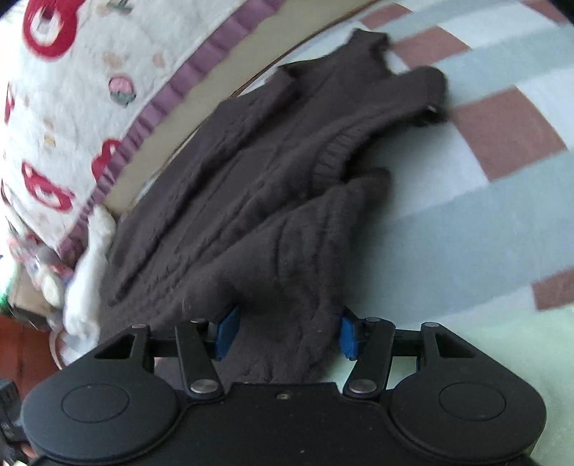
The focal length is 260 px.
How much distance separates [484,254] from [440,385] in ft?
0.330

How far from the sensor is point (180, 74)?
38.0 centimetres

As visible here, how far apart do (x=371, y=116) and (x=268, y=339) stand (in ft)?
0.504

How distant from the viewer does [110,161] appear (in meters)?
0.534

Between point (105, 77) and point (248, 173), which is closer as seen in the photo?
point (248, 173)

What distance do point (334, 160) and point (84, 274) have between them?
2.636 feet

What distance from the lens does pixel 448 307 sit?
4.76 inches

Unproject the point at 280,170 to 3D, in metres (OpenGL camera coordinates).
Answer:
(-0.002, 0.047, -0.165)

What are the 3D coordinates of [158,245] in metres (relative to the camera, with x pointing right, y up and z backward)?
(-0.188, -0.001, -0.367)

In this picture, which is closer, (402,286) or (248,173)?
(402,286)

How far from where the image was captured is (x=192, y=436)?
0.040m

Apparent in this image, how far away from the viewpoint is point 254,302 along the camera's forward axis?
143 millimetres

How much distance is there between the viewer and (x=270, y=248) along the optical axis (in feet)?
0.449

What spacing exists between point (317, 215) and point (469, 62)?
0.203m

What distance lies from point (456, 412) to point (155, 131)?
0.613 m

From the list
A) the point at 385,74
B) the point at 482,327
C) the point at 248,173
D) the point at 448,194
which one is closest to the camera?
the point at 482,327

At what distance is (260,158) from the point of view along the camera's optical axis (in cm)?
26.8

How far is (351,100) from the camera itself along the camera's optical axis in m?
0.207

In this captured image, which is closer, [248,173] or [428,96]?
[428,96]

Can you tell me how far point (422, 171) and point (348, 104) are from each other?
98 mm

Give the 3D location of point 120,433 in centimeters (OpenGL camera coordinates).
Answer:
(-3.2, -3.7, -3.5)

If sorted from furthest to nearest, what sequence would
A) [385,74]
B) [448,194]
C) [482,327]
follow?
[385,74] > [448,194] > [482,327]

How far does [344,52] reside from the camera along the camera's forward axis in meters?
0.226
